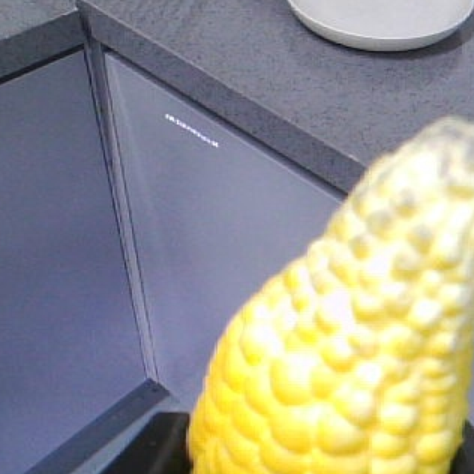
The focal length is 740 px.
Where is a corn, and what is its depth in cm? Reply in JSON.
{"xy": [330, 411], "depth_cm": 9.3}
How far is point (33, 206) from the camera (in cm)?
90.0
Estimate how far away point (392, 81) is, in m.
0.712
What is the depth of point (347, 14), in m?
0.781
